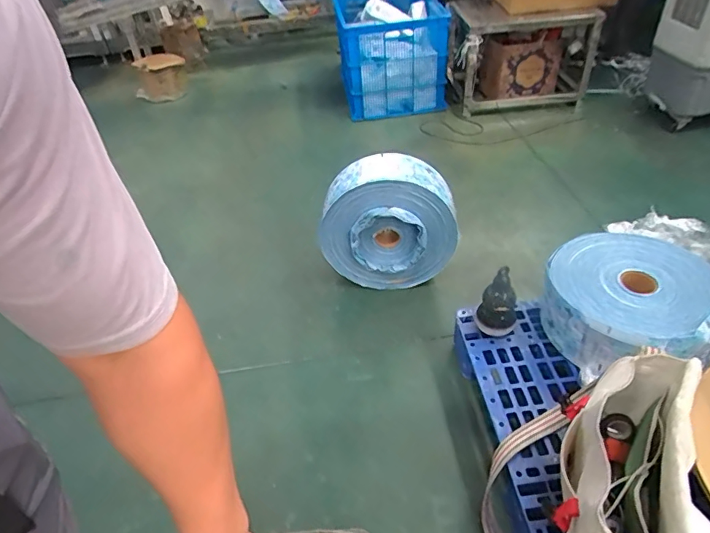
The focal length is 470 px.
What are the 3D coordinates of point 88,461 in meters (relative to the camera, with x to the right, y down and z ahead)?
(-0.681, 0.497, 1.203)

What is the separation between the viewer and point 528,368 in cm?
125.0

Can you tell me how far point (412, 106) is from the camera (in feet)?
8.796

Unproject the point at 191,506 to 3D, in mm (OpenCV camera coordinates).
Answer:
(-148, 217, 427)

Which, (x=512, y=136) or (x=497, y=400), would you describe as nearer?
(x=497, y=400)

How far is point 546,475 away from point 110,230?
3.432 ft

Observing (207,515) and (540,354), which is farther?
(540,354)

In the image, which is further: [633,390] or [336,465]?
[336,465]

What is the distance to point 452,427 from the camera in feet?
4.248

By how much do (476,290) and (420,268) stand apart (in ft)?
1.081

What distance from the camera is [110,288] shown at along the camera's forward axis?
31.4 cm

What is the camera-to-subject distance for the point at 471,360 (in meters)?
1.302

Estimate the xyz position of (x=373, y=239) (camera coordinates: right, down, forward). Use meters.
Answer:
(0.061, -0.091, 1.571)

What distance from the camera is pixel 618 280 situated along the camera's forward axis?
1.246 metres

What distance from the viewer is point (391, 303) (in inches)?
64.37

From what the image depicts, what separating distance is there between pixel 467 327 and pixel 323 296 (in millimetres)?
584

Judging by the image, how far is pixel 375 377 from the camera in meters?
1.420

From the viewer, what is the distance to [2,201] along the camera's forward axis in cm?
24.8

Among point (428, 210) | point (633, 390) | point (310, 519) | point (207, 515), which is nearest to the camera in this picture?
point (207, 515)

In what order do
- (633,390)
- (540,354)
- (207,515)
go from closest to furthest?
(207,515), (633,390), (540,354)

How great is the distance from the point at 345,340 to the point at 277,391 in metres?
0.269

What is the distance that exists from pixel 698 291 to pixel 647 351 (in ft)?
1.282

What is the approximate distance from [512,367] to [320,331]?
25.05 inches
